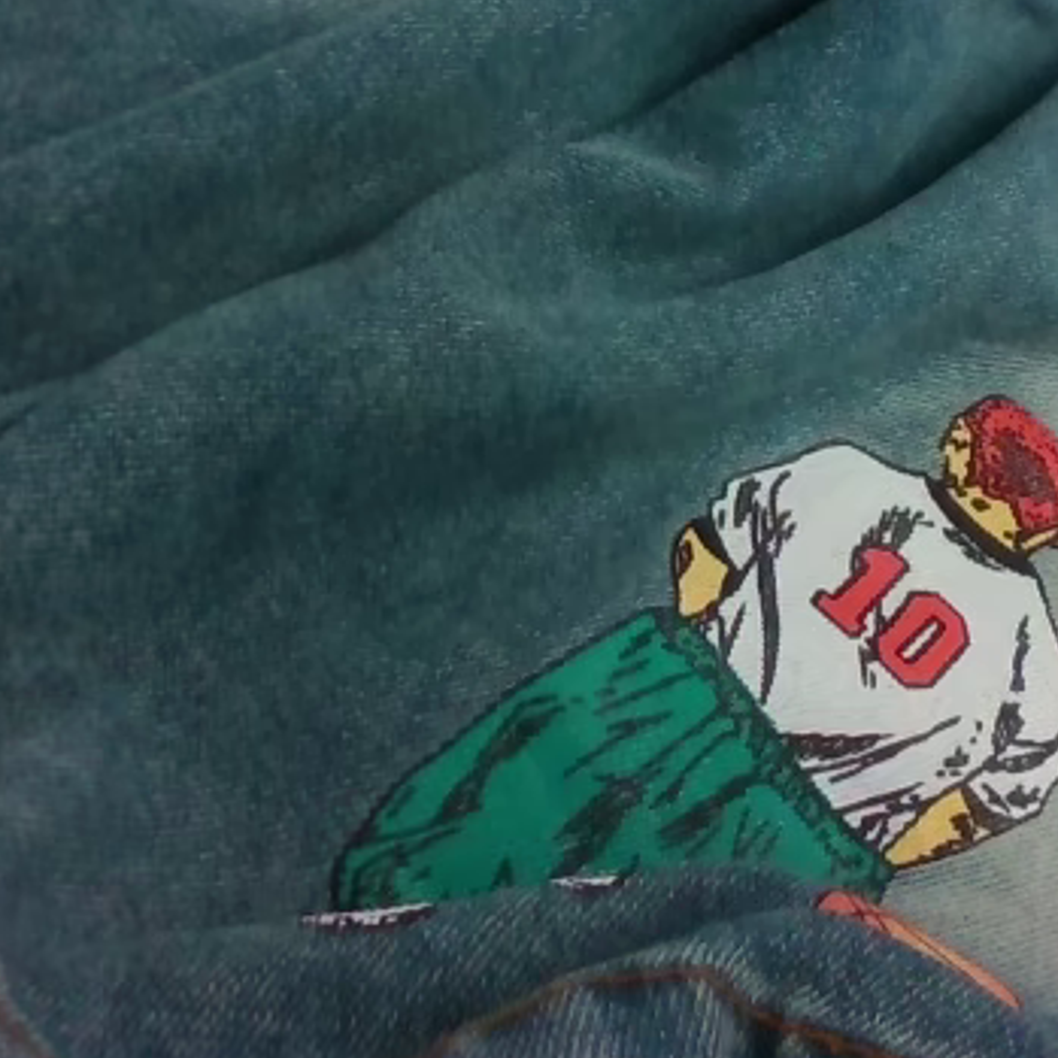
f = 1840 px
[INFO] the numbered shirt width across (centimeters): 5.7
